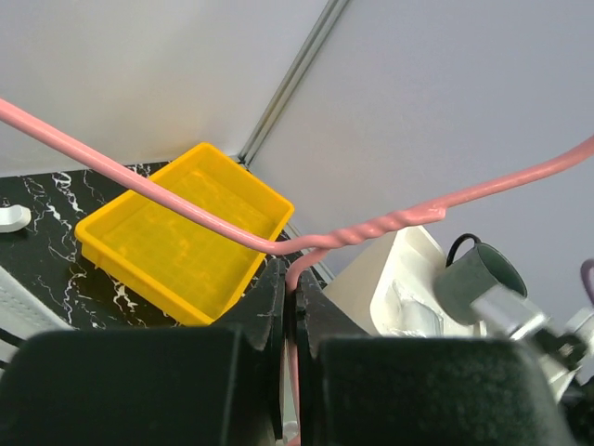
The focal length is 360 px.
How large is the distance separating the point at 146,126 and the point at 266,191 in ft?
0.90

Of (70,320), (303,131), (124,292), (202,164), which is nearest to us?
(70,320)

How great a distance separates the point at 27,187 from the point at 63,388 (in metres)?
0.67

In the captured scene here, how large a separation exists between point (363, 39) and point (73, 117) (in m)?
0.56

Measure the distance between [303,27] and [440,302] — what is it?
23.53 inches

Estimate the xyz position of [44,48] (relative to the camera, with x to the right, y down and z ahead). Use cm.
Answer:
(-32.5, -22.7, 45.7)

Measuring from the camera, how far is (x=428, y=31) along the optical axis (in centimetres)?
66.1

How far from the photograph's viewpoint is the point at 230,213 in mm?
779

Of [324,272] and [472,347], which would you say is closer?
[472,347]

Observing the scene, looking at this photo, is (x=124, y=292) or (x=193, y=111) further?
(x=193, y=111)

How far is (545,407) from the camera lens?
31 millimetres

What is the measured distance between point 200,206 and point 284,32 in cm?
38.9

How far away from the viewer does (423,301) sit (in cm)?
48.1

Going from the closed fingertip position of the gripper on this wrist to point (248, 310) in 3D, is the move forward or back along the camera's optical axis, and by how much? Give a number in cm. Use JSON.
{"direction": "back", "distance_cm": 5.5}

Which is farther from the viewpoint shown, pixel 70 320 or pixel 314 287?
pixel 70 320

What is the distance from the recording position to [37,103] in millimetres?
505

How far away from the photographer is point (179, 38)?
0.57m

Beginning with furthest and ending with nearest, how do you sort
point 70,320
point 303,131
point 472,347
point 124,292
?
point 303,131, point 124,292, point 70,320, point 472,347

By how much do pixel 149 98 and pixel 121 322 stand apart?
379mm

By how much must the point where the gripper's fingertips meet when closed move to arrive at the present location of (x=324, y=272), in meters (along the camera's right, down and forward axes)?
(0.062, 0.087, 0.682)

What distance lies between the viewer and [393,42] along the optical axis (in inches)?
27.58

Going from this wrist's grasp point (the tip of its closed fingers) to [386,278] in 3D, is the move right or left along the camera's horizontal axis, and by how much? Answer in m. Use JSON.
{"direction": "right", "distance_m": 0.105}

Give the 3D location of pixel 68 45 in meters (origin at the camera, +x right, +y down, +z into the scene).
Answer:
(-0.303, -0.239, 0.471)

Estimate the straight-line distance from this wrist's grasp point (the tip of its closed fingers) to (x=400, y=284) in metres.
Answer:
0.36

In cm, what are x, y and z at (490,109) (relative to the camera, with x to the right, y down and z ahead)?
(34.0, -20.7, 63.4)

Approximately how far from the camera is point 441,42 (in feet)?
2.14

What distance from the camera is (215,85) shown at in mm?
712
